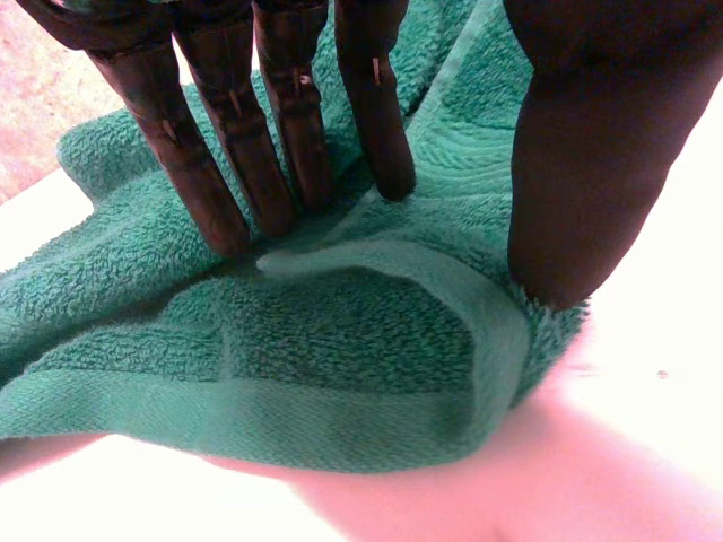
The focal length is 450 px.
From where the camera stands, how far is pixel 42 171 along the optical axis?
0.559 meters

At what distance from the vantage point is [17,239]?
0.413 m

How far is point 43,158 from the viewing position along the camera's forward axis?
0.557m

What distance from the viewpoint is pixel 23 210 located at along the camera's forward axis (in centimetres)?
47.6

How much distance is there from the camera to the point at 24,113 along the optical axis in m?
0.535
